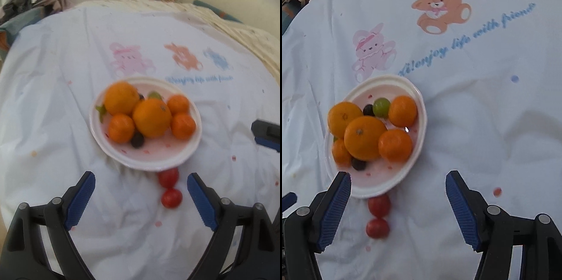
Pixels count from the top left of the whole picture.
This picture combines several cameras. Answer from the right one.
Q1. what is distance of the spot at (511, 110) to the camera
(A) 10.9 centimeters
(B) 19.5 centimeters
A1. B

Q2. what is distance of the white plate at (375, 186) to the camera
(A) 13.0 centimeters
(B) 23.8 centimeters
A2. B

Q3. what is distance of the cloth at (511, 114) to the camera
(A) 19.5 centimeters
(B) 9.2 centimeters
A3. A

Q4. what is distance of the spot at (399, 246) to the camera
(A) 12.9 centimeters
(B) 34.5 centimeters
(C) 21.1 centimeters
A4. C

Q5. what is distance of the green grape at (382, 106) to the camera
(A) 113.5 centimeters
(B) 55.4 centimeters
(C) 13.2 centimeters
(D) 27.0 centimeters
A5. D

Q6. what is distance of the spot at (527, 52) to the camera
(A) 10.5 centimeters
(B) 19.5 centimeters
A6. B

